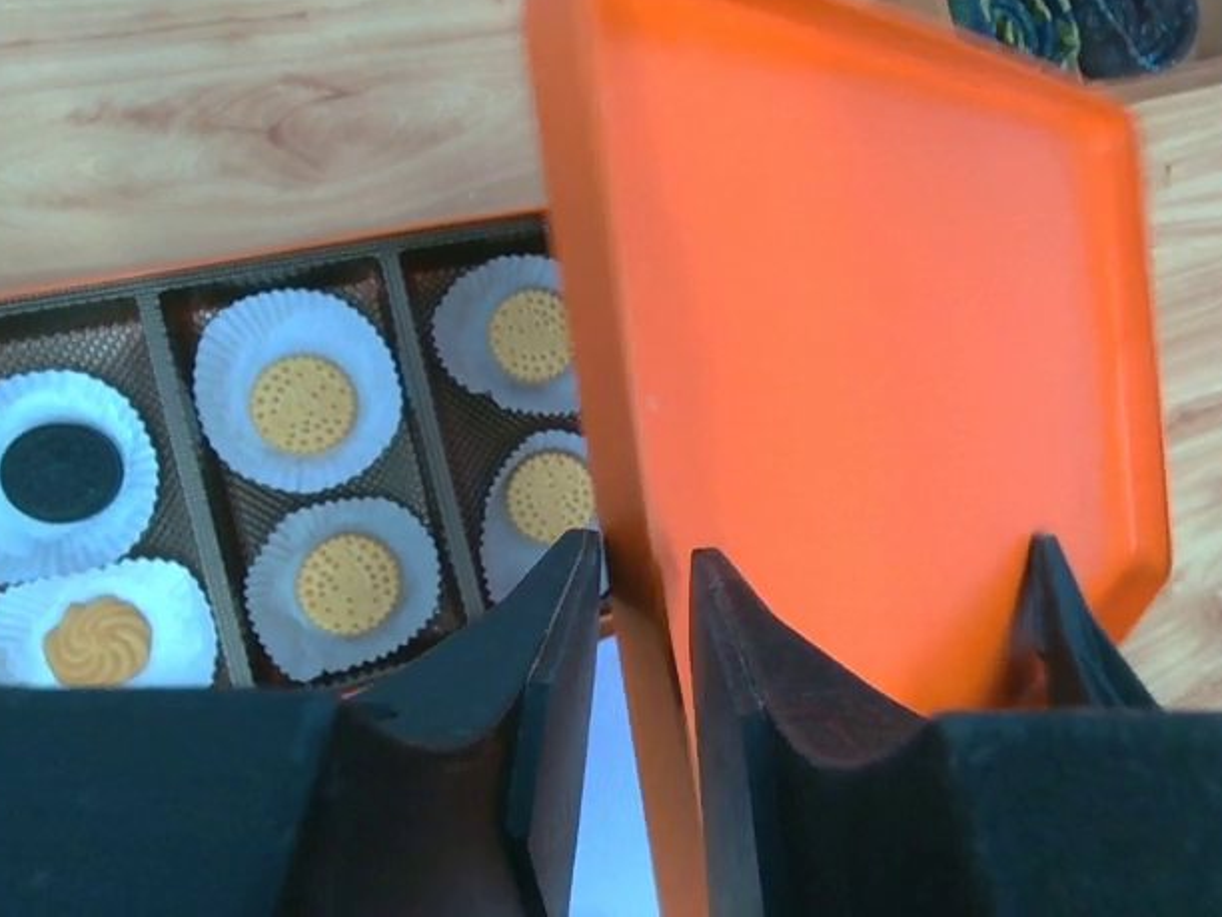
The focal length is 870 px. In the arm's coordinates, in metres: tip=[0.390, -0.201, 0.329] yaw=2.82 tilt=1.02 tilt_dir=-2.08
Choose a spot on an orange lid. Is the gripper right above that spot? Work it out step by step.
Orange lid: at (849, 218)
Spot straight below the gripper: (640, 553)
Gap right in the picture ≈ 0.066 m
Gap up in the picture ≈ 0.085 m
Picture right, in the arm's axes = (cos(yaw), sin(yaw)) = (cos(2.82), sin(2.82)) = (-0.949, 0.316)
Picture up, in the arm's axes = (-sin(yaw), cos(yaw)) = (-0.316, -0.949)
Move = gap right · picture right + gap up · picture up = 0.066 · (-0.949, 0.316) + 0.085 · (-0.316, -0.949) = (-0.089, -0.060) m
New position = tip + move = (0.390, -0.201) + (-0.089, -0.060) = (0.301, -0.261) m
Distance to move = √((-0.089)² + (-0.060)²) = 0.107 m
Lined up (within 0.02 m)? 0.107 ≥ 0.02, so no
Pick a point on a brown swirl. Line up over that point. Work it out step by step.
Brown swirl: at (96, 646)
Spot straight below the gripper: (640, 553)
Gap right in the picture ≈ -0.163 m
Gap up in the picture ≈ -0.047 m
Picture right, in the arm's axes = (cos(yaw), sin(yaw)) = (cos(2.82), sin(2.82)) = (-0.949, 0.316)
Picture up, in the arm's axes = (-sin(yaw), cos(yaw)) = (-0.316, -0.949)
Move = gap right · picture right + gap up · picture up = -0.163 · (-0.949, 0.316) + (-0.047) · (-0.316, -0.949) = (0.170, -0.007) m
New position = tip + move = (0.390, -0.201) + (0.170, -0.007) = (0.560, -0.208) m
Distance to move = √(0.170² + (-0.007)²) = 0.170 m
Already lined up (within 0.02 m)? 0.170 ≥ 0.02, so no
